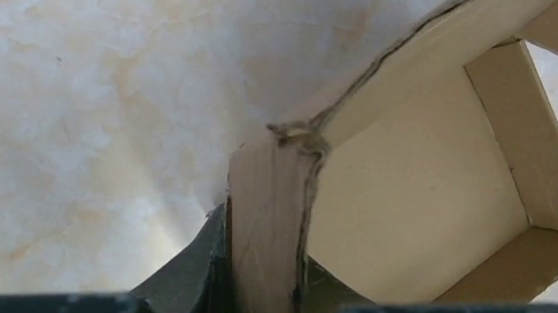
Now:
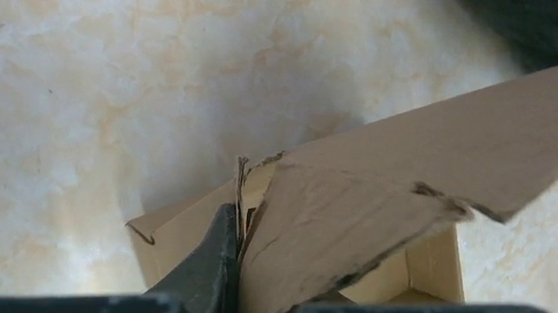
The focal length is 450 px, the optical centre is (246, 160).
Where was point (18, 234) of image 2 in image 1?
[67, 204]
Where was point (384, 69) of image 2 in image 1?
out of view
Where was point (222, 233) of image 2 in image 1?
on the gripper
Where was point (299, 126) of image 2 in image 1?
[324, 29]
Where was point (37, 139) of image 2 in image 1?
[59, 109]
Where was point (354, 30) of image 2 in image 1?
out of view
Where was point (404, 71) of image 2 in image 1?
out of view
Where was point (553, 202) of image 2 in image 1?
out of view
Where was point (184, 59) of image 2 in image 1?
out of view
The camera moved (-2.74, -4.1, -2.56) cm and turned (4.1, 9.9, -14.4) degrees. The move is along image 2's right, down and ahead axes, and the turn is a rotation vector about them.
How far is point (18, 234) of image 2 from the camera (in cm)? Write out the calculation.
In image 1: (67, 204)
Lens distortion: small
Without the rotation = (67, 204) rotated by (-4.1, -9.9, 14.4) degrees = (-42, 181)
Parallax in x = -42 - 18 = -60 px
Pixels from centre = -42 - 246 = -288 px
Depth = (focal length * move right - pixels from centre * move ahead) / parallax = (450 * (-2.74) - (-288) * (-2.56)) / (-60) = (-1233 - 737.28) / (-60) = -1970.28 / (-60) = 32.8 cm
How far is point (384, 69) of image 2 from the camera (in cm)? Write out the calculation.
In image 1: out of view, so can't triangulate
Depth ~ 46.3 cm
